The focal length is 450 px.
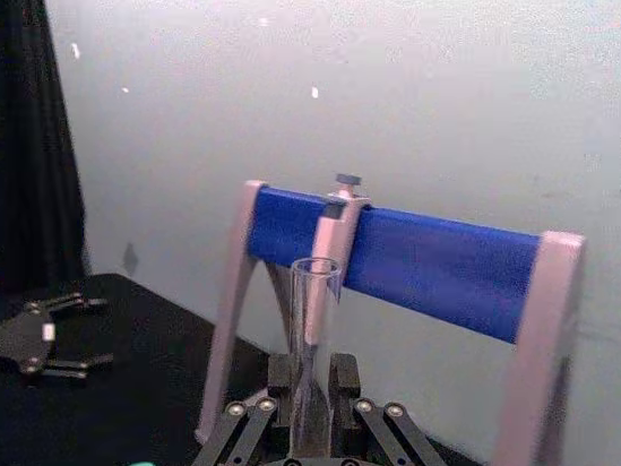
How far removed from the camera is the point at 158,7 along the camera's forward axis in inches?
25.66

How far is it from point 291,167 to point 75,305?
11.26 inches

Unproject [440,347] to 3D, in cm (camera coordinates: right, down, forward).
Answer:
(13.2, 11.7, 46.1)

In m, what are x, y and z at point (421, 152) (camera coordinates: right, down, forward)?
(0.106, -0.078, 0.430)

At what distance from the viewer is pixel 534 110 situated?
360 millimetres

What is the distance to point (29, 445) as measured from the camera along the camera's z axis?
454 millimetres

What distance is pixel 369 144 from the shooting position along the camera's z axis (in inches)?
18.34

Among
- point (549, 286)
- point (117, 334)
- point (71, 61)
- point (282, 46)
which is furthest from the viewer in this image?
point (71, 61)

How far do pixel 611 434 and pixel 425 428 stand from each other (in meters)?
0.175

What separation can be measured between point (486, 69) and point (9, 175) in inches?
36.95

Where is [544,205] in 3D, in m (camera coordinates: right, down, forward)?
(0.191, -0.023, 0.370)

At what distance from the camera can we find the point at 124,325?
0.710 m

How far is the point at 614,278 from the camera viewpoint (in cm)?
34.9

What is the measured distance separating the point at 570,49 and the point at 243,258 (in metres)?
0.321

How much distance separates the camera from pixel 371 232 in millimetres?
349

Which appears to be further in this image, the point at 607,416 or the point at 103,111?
the point at 103,111

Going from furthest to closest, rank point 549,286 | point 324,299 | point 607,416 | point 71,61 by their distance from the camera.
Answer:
point 71,61 > point 607,416 > point 549,286 > point 324,299

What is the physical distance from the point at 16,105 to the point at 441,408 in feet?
3.162

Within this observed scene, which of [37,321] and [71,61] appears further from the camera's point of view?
[71,61]

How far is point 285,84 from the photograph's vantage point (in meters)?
0.523

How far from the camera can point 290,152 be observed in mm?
542

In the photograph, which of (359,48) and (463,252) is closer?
(463,252)

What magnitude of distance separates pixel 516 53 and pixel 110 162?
741 millimetres
